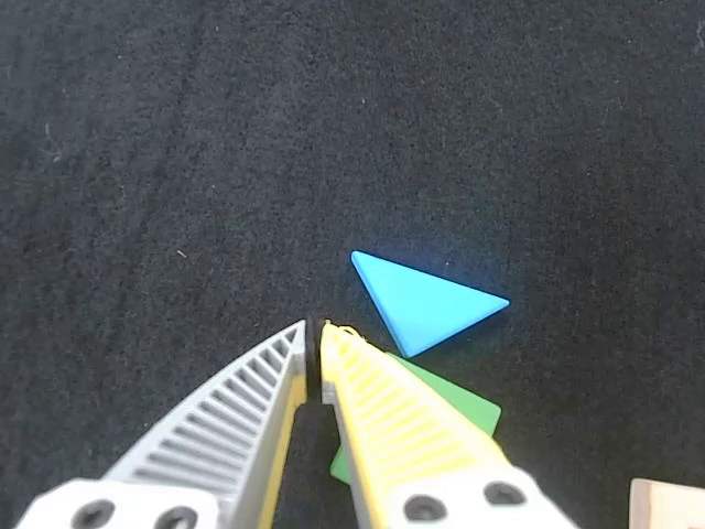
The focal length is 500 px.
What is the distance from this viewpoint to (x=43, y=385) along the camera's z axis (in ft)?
0.451

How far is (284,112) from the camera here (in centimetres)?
16.1

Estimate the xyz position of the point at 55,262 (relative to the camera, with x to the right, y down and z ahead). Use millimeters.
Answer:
(-83, 1, 146)

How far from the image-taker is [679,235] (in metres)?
0.156

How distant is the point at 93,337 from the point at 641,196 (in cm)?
17.0

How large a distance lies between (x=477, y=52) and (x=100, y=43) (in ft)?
0.409

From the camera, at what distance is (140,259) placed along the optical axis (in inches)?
5.80

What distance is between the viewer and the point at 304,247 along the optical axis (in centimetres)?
15.0

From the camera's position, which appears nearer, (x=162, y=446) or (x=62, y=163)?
(x=162, y=446)

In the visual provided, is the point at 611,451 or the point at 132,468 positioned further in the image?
the point at 611,451

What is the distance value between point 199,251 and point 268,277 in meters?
0.022

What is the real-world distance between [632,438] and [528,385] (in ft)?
0.104

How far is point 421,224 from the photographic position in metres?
0.153

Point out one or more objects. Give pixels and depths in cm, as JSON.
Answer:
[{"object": "light blue triangle", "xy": [424, 308], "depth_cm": 14.1}]

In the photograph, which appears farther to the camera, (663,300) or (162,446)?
(663,300)

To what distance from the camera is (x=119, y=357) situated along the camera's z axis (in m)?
0.140

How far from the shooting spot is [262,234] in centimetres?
15.1

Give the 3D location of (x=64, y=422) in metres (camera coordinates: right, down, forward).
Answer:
(-0.074, 0.044, 0.135)
